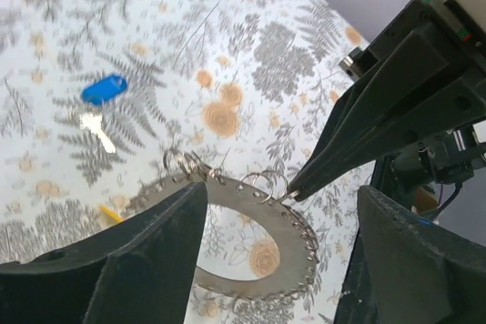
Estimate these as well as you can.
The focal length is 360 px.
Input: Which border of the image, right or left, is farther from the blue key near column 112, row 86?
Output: right
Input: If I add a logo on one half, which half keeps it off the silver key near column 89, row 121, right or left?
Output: right
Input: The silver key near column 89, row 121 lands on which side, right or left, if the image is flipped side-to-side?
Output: right
